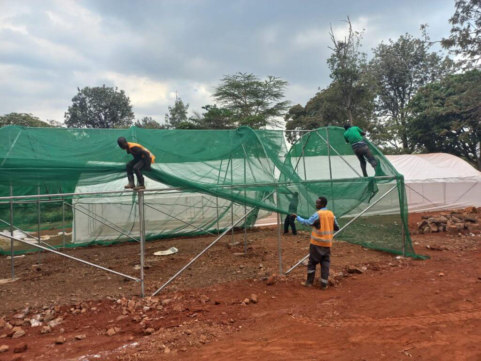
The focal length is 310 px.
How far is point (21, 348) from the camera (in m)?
3.389
